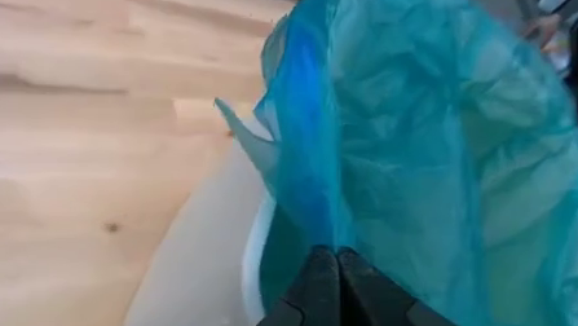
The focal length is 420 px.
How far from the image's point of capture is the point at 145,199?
0.40 m

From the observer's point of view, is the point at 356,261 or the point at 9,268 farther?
the point at 9,268

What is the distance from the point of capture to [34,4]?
41.8cm

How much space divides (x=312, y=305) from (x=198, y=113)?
1.375 feet

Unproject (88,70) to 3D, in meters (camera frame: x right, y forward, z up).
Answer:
(-0.196, 0.420, 0.090)

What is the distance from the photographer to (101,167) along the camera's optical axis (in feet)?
1.28

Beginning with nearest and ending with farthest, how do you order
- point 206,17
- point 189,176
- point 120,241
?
point 120,241 < point 189,176 < point 206,17

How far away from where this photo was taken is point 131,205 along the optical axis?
39.1 cm

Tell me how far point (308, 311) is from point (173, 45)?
466 millimetres

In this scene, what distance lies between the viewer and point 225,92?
19.62 inches

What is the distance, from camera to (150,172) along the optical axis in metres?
0.41

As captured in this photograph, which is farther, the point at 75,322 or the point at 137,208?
the point at 137,208

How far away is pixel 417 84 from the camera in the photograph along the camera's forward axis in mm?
201

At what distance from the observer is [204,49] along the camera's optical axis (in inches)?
19.95

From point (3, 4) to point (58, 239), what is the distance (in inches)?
8.99

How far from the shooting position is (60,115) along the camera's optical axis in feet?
1.28

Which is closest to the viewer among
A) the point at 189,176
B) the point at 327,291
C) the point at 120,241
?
the point at 327,291

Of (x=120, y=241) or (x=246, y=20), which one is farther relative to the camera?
(x=246, y=20)

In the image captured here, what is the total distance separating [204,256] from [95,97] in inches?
7.35

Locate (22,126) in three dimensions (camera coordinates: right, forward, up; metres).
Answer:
(-0.230, 0.369, 0.031)

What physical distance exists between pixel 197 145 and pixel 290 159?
0.33 meters

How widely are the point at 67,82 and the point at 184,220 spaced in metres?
0.17

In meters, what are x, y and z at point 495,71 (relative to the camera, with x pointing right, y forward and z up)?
(0.103, 0.207, 0.045)
